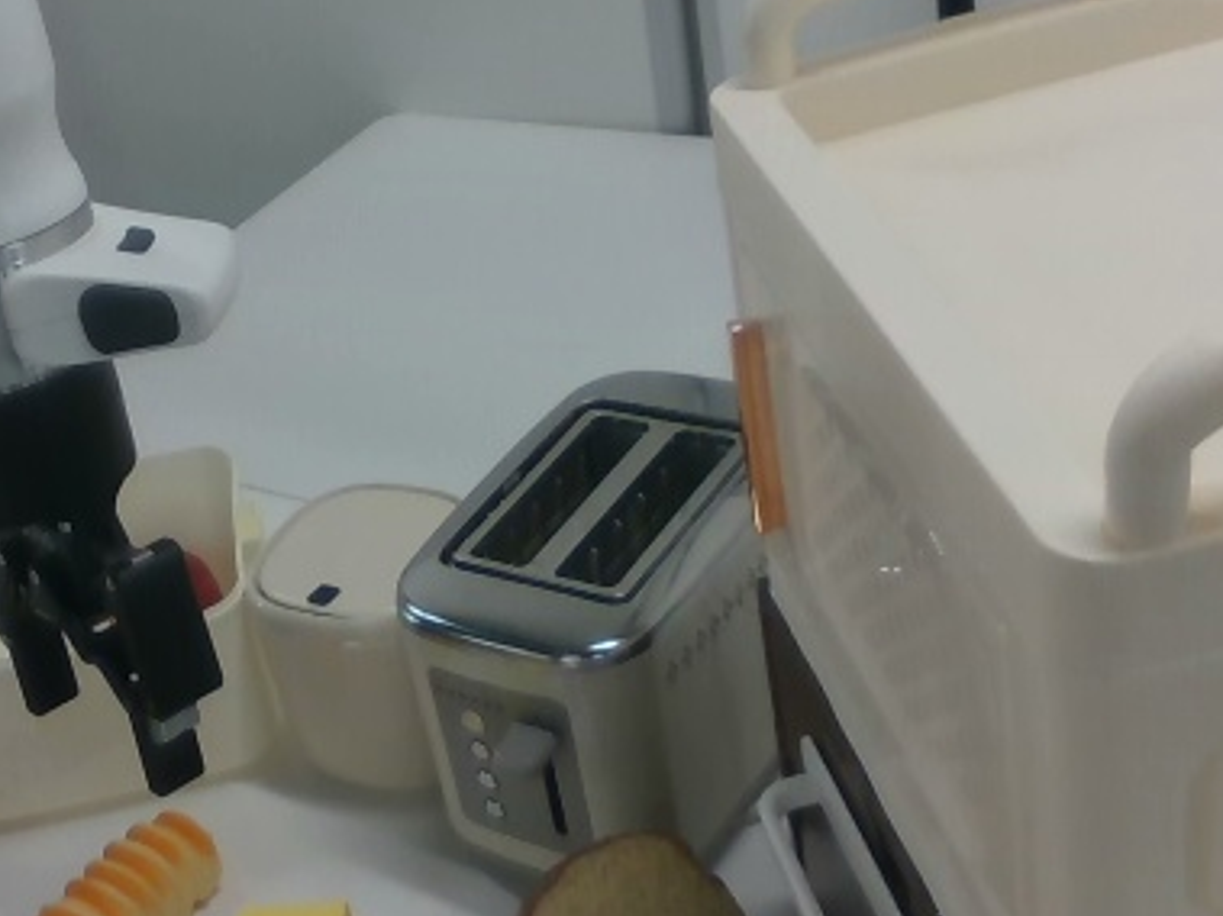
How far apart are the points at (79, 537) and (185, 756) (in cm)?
9.1
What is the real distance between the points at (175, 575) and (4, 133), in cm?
15.9
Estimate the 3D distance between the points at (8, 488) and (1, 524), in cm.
1.4
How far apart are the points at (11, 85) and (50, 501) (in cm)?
14.3
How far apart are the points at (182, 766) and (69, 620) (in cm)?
6.7
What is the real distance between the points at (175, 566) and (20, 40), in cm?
18.1
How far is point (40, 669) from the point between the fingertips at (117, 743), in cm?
4.8
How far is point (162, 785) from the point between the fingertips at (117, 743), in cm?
5.0
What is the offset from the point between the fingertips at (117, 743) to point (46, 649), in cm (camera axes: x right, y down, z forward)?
-3.1, -3.4, 2.2
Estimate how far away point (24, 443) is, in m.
0.662
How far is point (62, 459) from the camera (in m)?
0.668
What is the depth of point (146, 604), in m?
0.664
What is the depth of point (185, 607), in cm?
67.3
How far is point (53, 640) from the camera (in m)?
0.781
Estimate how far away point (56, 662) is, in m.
0.784
